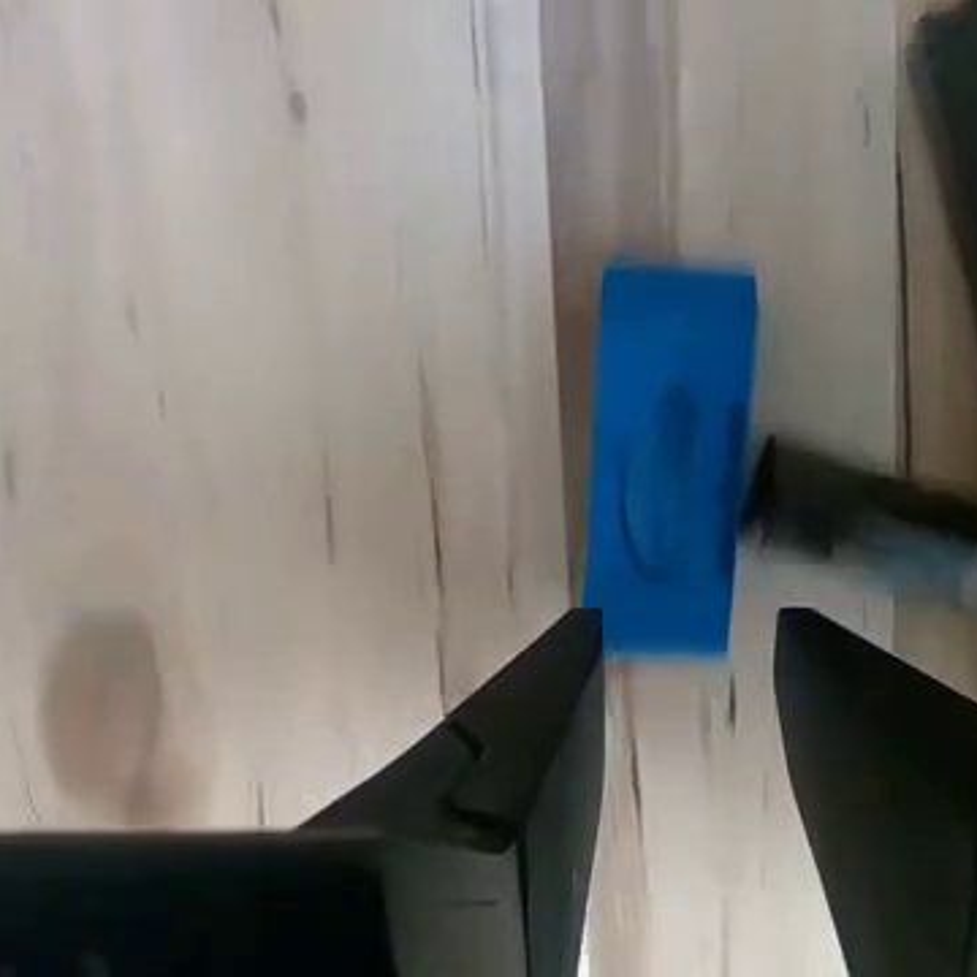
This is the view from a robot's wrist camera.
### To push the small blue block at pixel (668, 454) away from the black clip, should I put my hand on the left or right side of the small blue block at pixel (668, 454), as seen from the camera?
right

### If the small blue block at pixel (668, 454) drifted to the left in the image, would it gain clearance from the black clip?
yes

